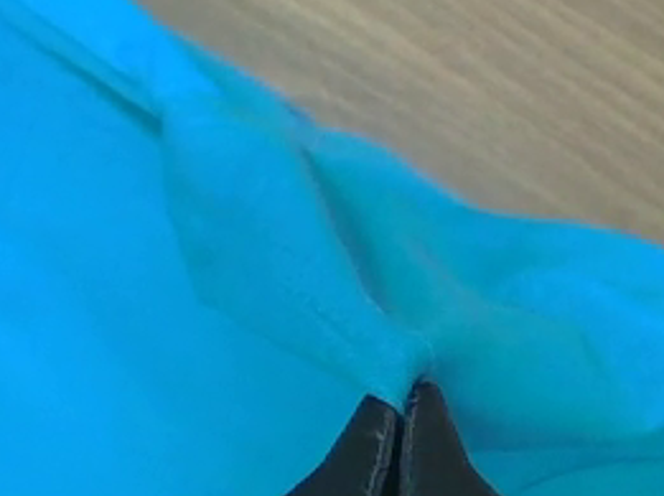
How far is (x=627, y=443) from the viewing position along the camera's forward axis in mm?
303

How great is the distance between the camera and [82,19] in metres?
0.376

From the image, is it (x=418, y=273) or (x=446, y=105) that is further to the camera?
(x=446, y=105)

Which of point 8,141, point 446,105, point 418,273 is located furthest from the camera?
point 8,141

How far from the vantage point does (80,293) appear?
1.196 feet

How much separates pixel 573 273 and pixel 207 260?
122 mm

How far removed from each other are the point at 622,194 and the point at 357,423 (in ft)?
0.747

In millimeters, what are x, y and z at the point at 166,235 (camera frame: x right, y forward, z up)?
(-57, 360, 4)

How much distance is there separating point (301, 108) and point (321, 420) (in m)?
0.113

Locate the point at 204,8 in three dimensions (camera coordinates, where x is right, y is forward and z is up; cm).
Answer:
(-4.7, 38.5, 9.0)

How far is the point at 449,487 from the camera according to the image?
0.102 meters

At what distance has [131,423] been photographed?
349 millimetres

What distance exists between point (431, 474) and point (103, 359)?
0.267 m

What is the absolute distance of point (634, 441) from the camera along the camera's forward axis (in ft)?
0.995

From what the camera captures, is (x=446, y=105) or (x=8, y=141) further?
(x=8, y=141)

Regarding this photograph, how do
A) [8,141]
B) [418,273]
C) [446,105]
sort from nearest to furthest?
[418,273] → [446,105] → [8,141]

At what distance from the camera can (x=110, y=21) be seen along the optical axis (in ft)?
1.219

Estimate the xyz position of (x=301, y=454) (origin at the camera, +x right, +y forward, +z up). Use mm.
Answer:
(-10, 333, -68)

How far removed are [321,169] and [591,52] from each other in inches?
4.11

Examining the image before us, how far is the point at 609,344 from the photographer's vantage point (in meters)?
0.303

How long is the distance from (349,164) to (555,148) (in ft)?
0.234

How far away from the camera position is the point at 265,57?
1.229 feet
